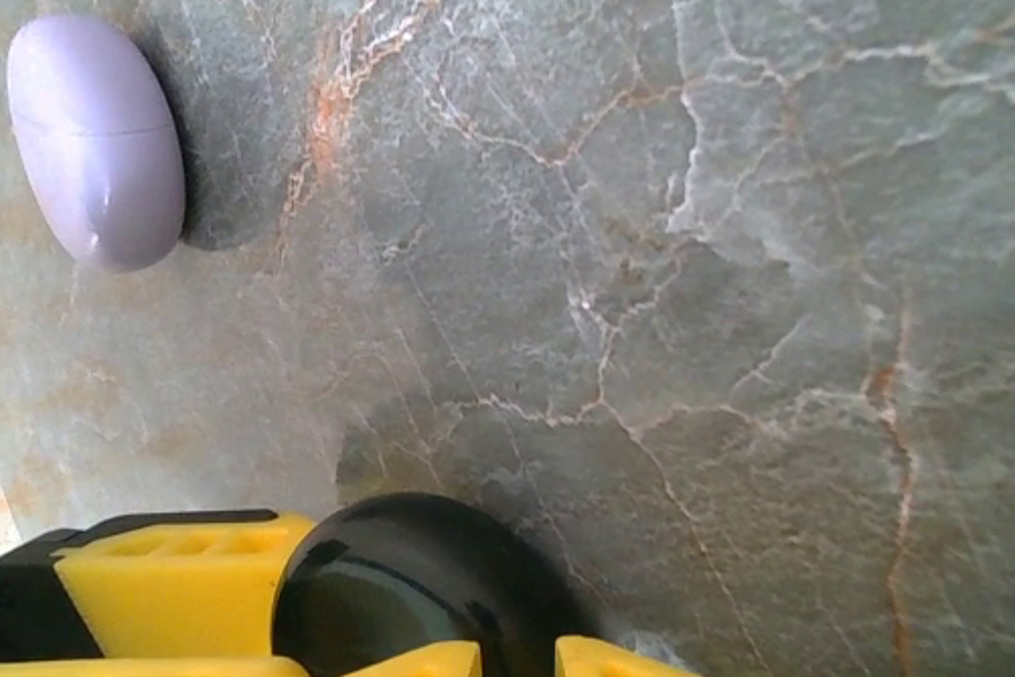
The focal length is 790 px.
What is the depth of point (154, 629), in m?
0.133
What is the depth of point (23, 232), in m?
0.273
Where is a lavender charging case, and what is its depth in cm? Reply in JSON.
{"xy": [94, 128], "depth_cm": 13.8}
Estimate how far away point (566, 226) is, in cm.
8.7
